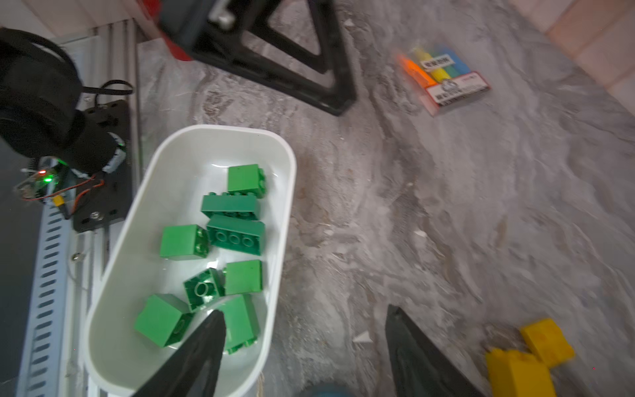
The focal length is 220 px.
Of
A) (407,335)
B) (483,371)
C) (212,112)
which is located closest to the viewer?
(407,335)

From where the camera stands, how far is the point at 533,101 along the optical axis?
33.8 cm

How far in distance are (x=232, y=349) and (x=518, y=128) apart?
456 mm

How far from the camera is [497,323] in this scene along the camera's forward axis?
0.234 meters

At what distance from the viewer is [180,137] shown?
0.865 ft

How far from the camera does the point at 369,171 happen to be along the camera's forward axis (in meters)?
0.306

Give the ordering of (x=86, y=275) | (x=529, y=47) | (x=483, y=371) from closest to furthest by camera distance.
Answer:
(x=483, y=371) → (x=86, y=275) → (x=529, y=47)

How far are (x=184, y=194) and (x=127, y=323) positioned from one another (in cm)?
14.1

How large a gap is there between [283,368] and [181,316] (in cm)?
11.4

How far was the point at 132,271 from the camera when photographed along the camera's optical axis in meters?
0.229

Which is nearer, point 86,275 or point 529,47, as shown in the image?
point 86,275

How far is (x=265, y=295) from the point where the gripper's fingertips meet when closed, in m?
0.170

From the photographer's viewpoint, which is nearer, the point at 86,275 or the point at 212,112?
the point at 86,275

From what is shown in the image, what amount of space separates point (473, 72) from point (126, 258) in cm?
51.2

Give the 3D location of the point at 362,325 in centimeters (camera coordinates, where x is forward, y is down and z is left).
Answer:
(23.9, 13.2, -6.6)

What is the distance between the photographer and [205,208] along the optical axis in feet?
0.846

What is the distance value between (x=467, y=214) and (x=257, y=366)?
0.931 ft

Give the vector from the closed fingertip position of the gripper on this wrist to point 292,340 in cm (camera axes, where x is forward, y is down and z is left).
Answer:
(14.2, 9.6, 0.9)

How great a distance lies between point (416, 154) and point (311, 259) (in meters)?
0.203

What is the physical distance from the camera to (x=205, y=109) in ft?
1.180

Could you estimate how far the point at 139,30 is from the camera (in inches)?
17.66

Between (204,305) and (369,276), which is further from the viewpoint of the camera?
(369,276)

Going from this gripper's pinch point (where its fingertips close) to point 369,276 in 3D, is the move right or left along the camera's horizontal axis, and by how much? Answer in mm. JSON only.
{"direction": "right", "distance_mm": 79}

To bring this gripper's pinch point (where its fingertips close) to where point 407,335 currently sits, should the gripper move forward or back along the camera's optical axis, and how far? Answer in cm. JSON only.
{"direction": "back", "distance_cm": 1.8}

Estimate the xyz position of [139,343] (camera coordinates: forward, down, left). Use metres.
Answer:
(0.222, 0.140, 0.163)

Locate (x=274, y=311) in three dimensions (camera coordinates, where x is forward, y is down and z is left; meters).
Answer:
(0.188, 0.093, 0.024)

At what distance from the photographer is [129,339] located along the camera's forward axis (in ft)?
0.712
